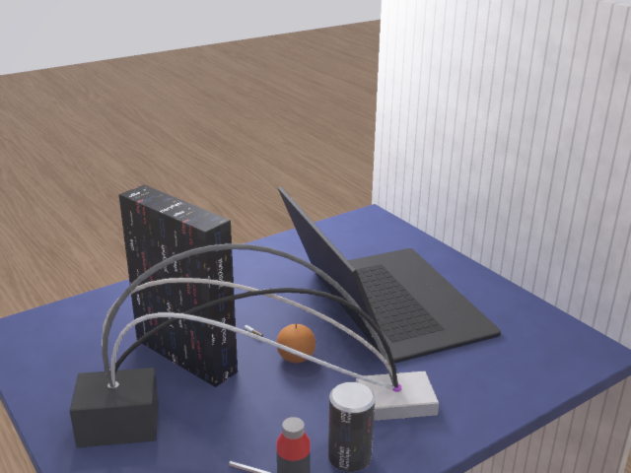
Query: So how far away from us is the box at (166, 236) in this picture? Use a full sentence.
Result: The range from the camera to the box at (166, 236) is 1.22m.
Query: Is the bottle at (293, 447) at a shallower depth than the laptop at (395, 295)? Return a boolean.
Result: true
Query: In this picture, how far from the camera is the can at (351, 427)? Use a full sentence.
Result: Seen from the camera, the can at (351, 427) lies at a depth of 1.07m.
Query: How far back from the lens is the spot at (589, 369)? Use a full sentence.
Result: The spot at (589, 369) lies at roughly 1.34m from the camera.
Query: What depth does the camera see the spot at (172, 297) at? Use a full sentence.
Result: Seen from the camera, the spot at (172, 297) lies at a depth of 1.27m.
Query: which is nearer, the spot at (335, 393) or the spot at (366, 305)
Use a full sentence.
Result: When the spot at (335, 393) and the spot at (366, 305) are compared by distance to the camera, the closer is the spot at (335, 393).
